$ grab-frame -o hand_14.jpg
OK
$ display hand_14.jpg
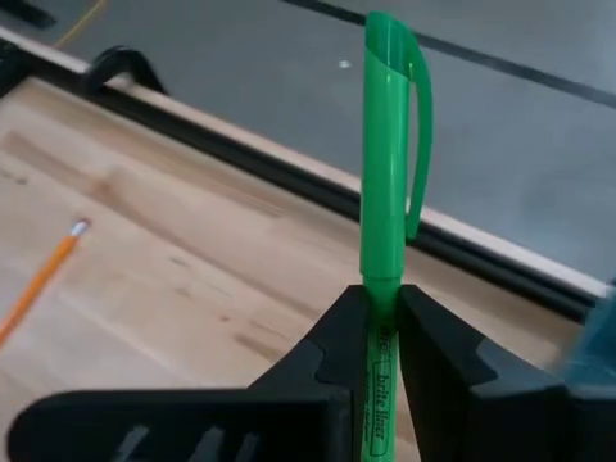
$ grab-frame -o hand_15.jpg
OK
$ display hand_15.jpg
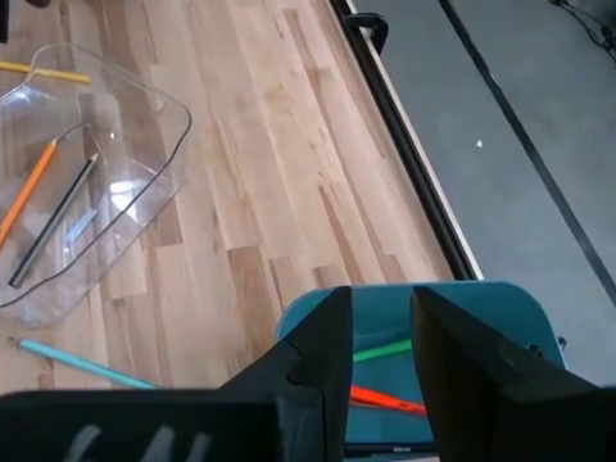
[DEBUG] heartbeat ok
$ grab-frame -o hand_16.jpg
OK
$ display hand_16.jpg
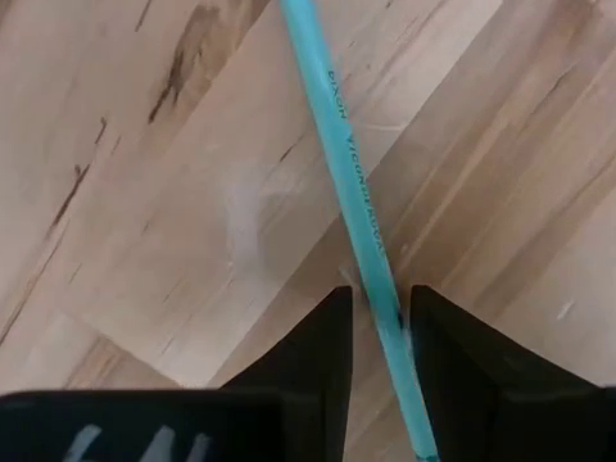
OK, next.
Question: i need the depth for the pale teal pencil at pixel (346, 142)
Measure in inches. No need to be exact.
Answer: The distance between the camera and the pale teal pencil at pixel (346, 142) comes out to 4 inches.

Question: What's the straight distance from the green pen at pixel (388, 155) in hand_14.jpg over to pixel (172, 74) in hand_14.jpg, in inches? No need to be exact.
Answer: The actual distance between the green pen at pixel (388, 155) in hand_14.jpg and pixel (172, 74) in hand_14.jpg is close to 79 inches.

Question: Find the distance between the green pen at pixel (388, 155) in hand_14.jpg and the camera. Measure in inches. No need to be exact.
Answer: The z-distance from the camera to the green pen at pixel (388, 155) in hand_14.jpg is 4 inches.

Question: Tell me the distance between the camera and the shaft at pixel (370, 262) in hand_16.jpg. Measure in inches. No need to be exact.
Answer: The shaft at pixel (370, 262) in hand_16.jpg appears at a camera distance of 4 inches.

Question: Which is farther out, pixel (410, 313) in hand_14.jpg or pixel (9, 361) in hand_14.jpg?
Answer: Of pixel (410, 313) in hand_14.jpg and pixel (9, 361) in hand_14.jpg, the one with the larger depth is pixel (9, 361) in hand_14.jpg.

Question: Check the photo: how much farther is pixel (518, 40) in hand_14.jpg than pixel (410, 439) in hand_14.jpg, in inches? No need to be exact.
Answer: From the camera, pixel (518, 40) in hand_14.jpg is more distant than pixel (410, 439) in hand_14.jpg by 59 inches.

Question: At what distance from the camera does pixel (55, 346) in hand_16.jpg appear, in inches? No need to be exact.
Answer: The distance between the camera and pixel (55, 346) in hand_16.jpg comes out to 5 inches.

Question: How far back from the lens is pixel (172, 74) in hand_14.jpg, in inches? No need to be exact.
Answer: The camera sees pixel (172, 74) in hand_14.jpg at a depth of 74 inches.

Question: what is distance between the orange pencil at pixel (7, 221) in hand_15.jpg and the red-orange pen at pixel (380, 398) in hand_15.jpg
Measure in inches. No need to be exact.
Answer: distance from the orange pencil at pixel (7, 221) in hand_15.jpg to the red-orange pen at pixel (380, 398) in hand_15.jpg is roughly 17 inches

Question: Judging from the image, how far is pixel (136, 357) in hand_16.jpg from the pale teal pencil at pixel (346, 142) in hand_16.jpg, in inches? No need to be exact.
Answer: The real-world distance between pixel (136, 357) in hand_16.jpg and the pale teal pencil at pixel (346, 142) in hand_16.jpg is approximately 3 inches.

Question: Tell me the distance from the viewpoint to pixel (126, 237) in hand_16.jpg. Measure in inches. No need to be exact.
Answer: The distance between the camera and pixel (126, 237) in hand_16.jpg comes out to 4 inches.

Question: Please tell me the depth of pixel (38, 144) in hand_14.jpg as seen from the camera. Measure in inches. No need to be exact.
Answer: The camera sees pixel (38, 144) in hand_14.jpg at a depth of 18 inches.

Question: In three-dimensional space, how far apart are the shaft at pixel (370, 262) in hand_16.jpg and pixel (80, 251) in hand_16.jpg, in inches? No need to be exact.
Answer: The shaft at pixel (370, 262) in hand_16.jpg and pixel (80, 251) in hand_16.jpg are 3 inches apart.

